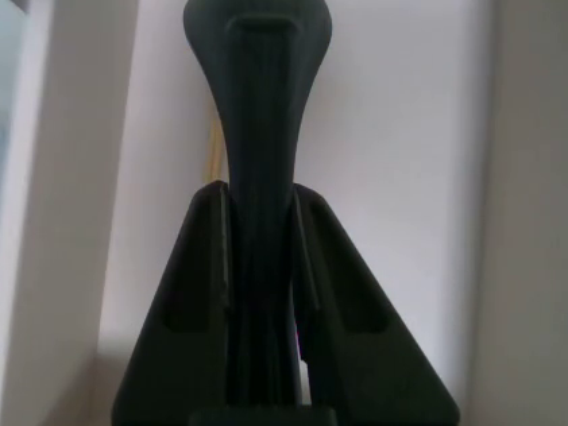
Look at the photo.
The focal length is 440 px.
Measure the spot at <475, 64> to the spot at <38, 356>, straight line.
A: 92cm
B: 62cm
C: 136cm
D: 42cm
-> D: 42cm
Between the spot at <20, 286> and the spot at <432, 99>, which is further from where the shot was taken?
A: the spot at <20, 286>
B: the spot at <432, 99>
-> B: the spot at <432, 99>
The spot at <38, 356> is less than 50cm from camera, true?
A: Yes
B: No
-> A: Yes
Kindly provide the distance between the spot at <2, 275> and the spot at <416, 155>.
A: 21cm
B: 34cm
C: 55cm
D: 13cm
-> B: 34cm
